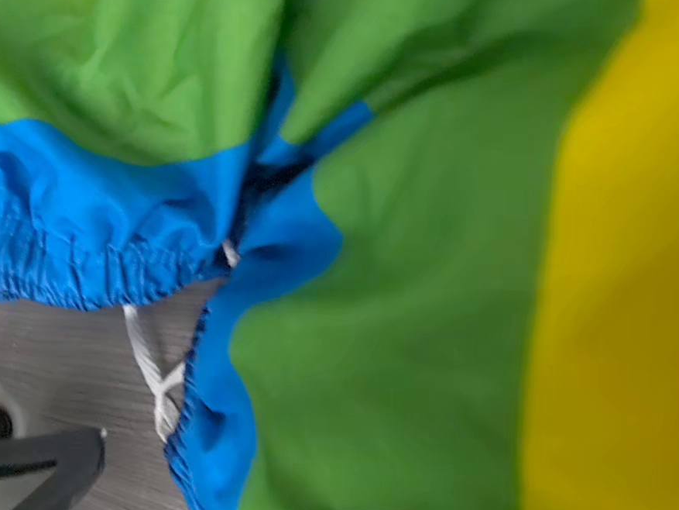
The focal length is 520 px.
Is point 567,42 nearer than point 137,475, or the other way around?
point 567,42

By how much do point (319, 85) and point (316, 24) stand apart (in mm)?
17

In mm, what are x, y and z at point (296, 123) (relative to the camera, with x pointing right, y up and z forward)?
(-13, 33, 149)

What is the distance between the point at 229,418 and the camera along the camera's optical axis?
0.14 metres

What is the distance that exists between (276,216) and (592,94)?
0.07 m

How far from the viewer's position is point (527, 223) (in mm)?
133

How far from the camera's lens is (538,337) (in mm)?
131

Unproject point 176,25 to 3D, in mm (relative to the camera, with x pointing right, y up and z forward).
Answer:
(-49, 65, 156)

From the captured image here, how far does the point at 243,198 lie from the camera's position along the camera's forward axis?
165 millimetres

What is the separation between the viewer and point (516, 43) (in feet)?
0.46

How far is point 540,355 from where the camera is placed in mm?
130

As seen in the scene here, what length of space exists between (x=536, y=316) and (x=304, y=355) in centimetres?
5.1

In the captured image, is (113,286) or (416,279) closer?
(416,279)

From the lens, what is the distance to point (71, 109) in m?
0.16

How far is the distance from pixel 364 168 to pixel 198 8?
6.5 centimetres

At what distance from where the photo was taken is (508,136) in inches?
5.34

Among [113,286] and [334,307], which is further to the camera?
[113,286]

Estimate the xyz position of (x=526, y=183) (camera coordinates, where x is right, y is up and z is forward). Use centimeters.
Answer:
(3.8, 1.4, 13.4)

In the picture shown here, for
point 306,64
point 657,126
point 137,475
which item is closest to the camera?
point 657,126

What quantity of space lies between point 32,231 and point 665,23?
0.576ft

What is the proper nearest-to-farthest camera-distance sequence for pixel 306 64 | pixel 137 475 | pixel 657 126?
1. pixel 657 126
2. pixel 306 64
3. pixel 137 475

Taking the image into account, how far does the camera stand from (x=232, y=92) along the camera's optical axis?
143mm
